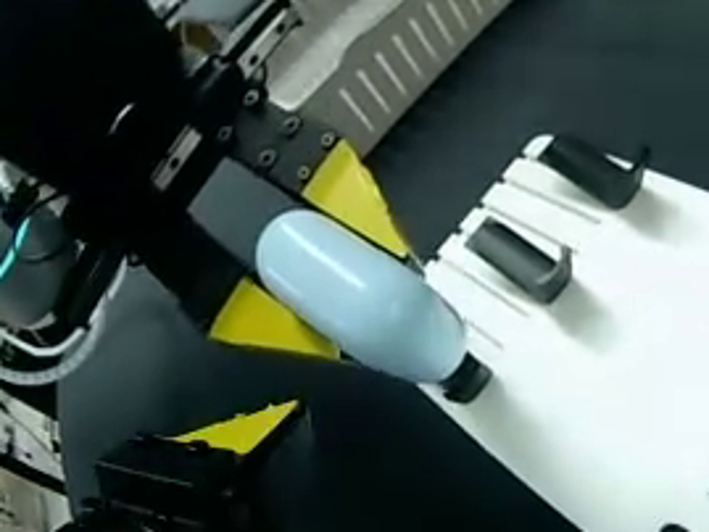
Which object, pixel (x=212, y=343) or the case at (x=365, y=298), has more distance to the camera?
That's pixel (x=212, y=343).
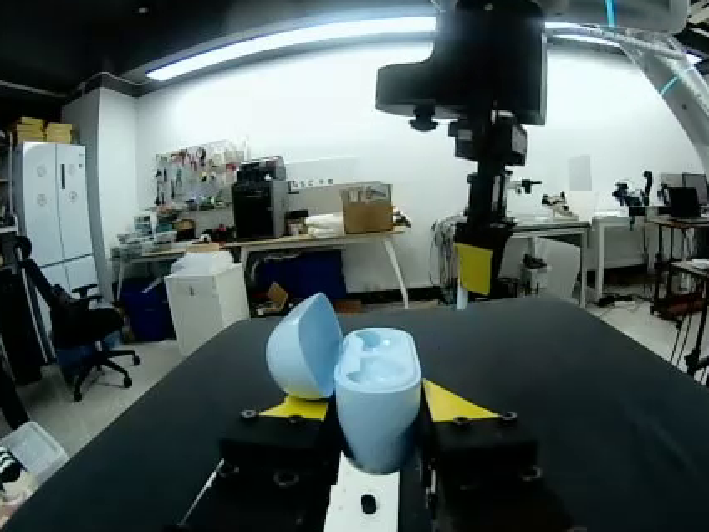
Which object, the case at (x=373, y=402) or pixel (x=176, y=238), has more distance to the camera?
That's pixel (x=176, y=238).
